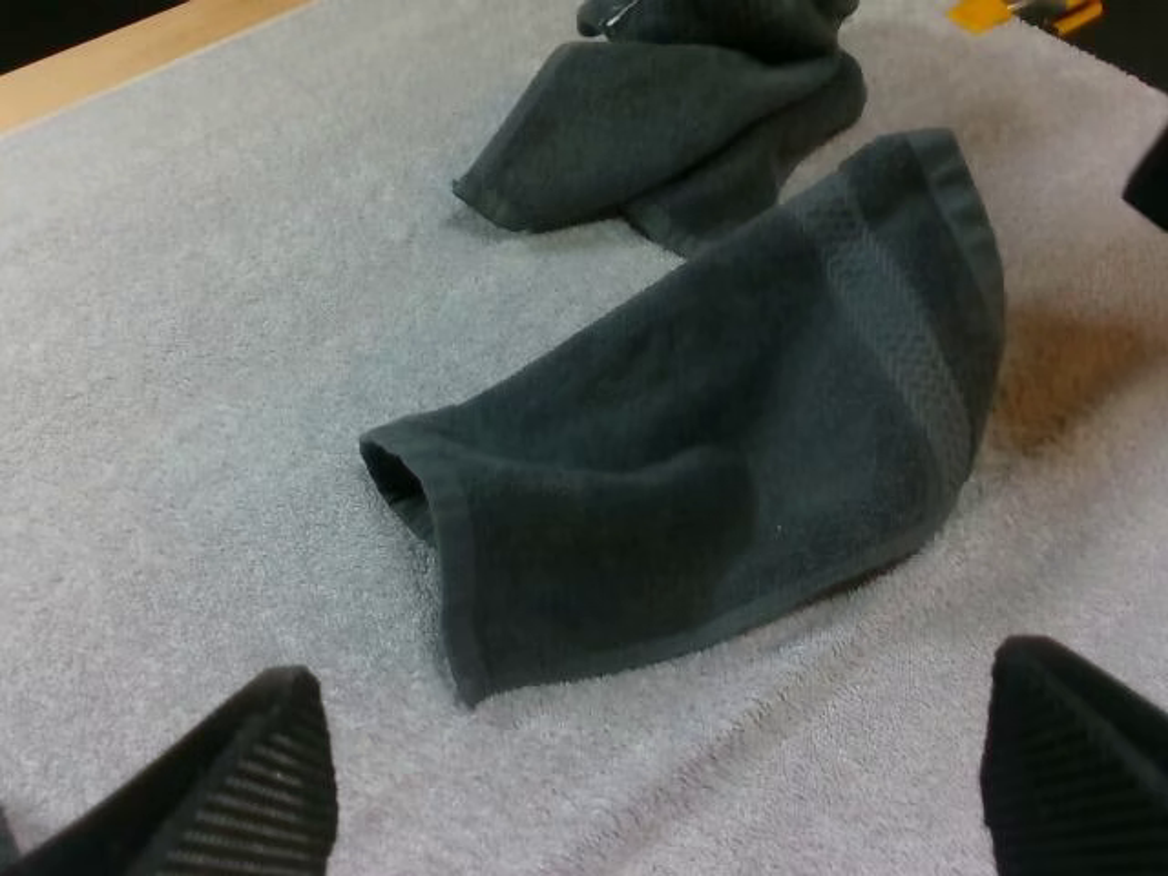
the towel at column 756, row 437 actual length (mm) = 250
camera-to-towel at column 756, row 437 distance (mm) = 457
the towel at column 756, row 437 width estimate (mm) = 138
